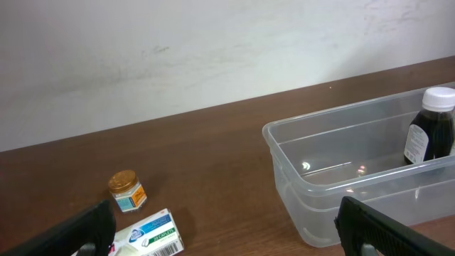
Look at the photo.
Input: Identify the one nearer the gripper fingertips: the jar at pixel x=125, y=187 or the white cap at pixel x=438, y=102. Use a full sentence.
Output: Checking the jar at pixel x=125, y=187 against the white cap at pixel x=438, y=102, the one nearer my gripper is the jar.
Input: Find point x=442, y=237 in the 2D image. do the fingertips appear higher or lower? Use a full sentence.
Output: In the 2D image, the fingertips appear higher than point x=442, y=237.
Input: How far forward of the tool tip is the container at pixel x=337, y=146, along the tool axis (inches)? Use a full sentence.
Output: The along-axis distance from the fingertips to the container at pixel x=337, y=146 works out to 8.6 inches.
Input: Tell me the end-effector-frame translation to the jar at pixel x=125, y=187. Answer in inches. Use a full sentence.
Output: Using the gripper's own axes, the move from the fingertips to the jar at pixel x=125, y=187 is 5.5 inches to the left, 5.4 inches down and 6.9 inches forward.
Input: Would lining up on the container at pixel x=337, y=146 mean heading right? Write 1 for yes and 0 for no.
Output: 1
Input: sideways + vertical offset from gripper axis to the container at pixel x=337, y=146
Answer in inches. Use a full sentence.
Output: The sideways and vertical offset from the gripper's axis to the container at pixel x=337, y=146 is 6.2 inches to the right and 3.9 inches down.
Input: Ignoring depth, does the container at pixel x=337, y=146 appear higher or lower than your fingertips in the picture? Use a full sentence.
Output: The container at pixel x=337, y=146 is higher in the picture.
